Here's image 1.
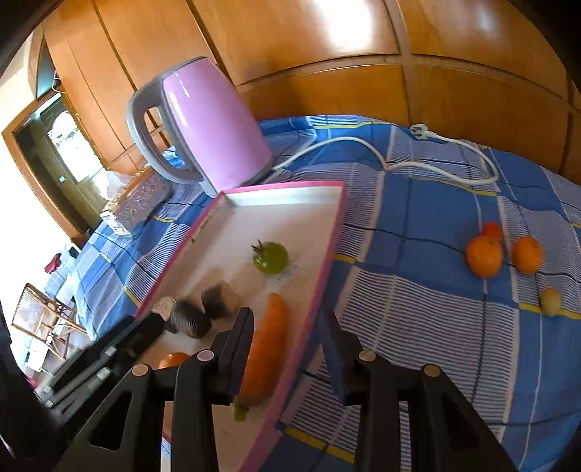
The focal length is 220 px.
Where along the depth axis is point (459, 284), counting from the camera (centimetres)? Around 15.4cm
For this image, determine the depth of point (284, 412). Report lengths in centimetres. Around 13.5cm
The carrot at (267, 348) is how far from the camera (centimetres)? Around 14.9cm
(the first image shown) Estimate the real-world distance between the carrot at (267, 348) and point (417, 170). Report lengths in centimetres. Around 27.0cm
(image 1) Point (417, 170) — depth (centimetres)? Around 23.9cm
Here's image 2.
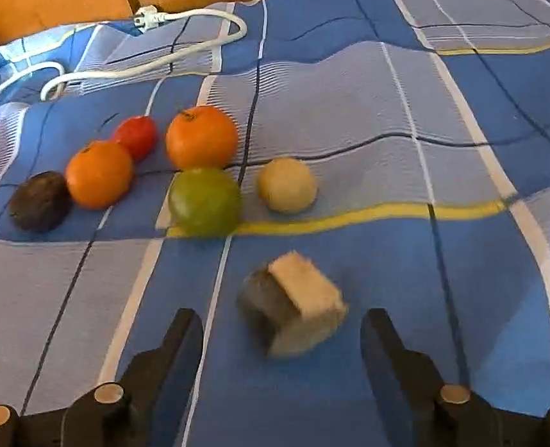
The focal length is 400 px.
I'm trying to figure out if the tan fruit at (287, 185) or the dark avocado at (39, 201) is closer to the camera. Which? The tan fruit
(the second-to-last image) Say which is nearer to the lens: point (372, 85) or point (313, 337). Point (313, 337)
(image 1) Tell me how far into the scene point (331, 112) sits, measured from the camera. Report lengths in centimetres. Around 38.1cm
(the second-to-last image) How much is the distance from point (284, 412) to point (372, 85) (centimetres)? Around 48.0cm
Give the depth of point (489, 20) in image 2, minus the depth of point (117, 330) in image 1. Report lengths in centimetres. 14.8cm
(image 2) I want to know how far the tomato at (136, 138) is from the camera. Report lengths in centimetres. Around 22.5cm
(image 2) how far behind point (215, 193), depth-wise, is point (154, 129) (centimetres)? Around 6.6cm
